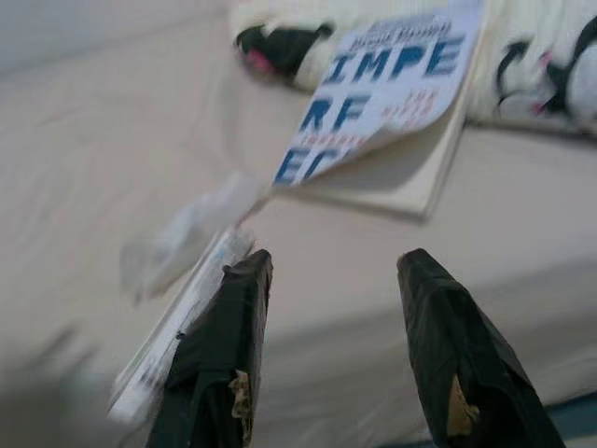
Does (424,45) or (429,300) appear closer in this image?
(429,300)

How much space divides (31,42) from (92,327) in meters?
0.897

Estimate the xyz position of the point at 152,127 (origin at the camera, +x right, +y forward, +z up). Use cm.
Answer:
(-19.4, 50.1, 12.1)

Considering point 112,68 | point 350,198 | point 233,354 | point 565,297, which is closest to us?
point 233,354

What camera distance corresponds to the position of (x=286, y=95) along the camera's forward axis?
473 mm

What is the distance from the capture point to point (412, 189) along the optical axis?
0.928ft

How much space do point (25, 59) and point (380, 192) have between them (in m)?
0.992

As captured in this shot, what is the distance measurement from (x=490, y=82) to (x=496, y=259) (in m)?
0.155

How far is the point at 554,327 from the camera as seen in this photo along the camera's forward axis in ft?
0.830

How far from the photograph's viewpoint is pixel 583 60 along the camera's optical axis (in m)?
0.266

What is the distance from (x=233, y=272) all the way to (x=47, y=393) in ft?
0.842

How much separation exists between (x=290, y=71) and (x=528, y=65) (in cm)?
25.0

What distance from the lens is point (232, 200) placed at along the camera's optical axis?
0.341 meters

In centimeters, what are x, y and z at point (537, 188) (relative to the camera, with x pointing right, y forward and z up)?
(17.5, 27.6, 2.3)

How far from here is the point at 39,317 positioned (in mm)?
293

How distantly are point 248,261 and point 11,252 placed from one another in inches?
14.97

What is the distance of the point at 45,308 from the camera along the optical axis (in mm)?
299

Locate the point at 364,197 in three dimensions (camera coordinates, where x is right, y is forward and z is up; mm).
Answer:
(51, 296, 17)

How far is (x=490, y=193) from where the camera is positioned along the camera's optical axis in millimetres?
282

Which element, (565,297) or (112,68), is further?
(112,68)

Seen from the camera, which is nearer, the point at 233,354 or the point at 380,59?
the point at 233,354

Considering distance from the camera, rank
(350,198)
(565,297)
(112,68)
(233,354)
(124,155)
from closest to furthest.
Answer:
(233,354) < (565,297) < (350,198) < (124,155) < (112,68)

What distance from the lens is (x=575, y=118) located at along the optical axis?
0.282 meters
